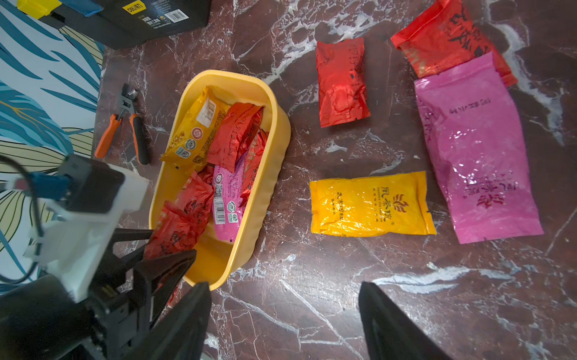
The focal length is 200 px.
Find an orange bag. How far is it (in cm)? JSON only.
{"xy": [370, 204], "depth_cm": 19.5}
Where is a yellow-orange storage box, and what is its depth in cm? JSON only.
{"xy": [271, 174], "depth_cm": 24.6}
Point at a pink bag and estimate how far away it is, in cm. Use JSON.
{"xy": [478, 149], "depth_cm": 16.0}
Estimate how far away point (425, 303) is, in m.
0.198
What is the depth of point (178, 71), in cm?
39.7
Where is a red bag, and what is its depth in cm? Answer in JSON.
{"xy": [342, 82], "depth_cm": 21.8}
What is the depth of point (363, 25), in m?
0.243
